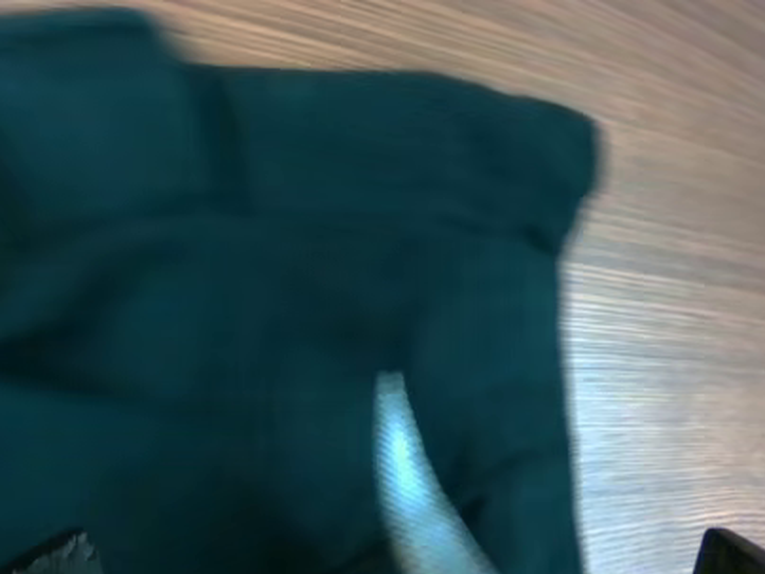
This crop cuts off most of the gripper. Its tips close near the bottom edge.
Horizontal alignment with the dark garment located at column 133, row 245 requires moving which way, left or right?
Left.

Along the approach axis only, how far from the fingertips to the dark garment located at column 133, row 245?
0.106 m.

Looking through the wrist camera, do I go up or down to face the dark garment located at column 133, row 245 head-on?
Up.

